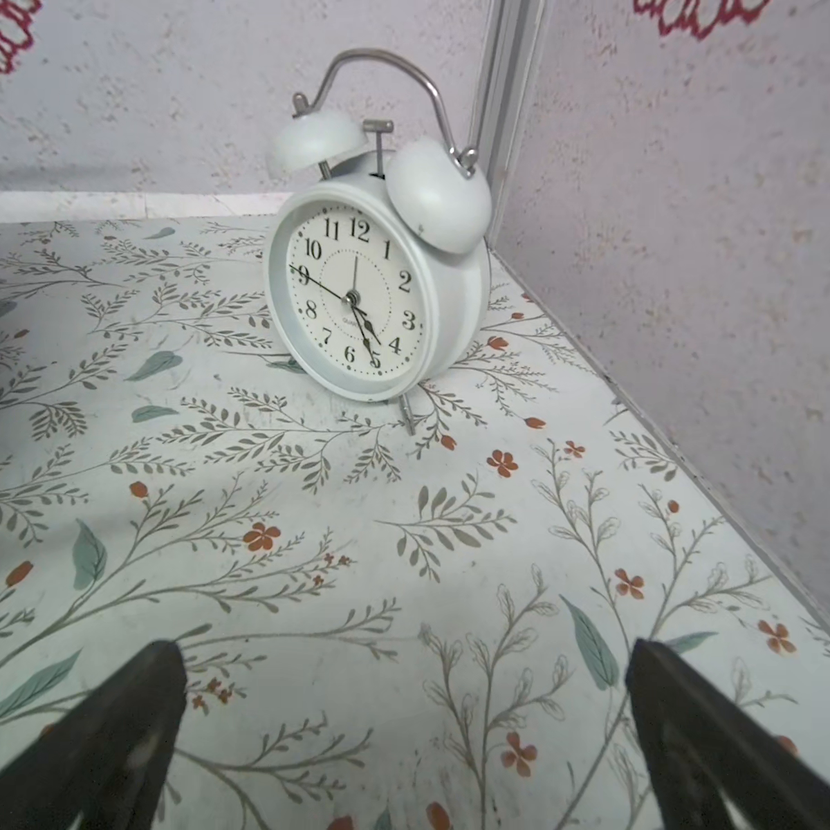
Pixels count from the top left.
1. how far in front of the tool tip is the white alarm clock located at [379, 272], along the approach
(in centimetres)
16.3
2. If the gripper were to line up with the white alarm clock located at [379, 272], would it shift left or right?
left
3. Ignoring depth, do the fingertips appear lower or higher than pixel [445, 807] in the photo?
higher
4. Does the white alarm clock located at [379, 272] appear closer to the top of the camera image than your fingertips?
yes
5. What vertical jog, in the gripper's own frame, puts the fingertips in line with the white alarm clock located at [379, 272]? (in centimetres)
up 4.2
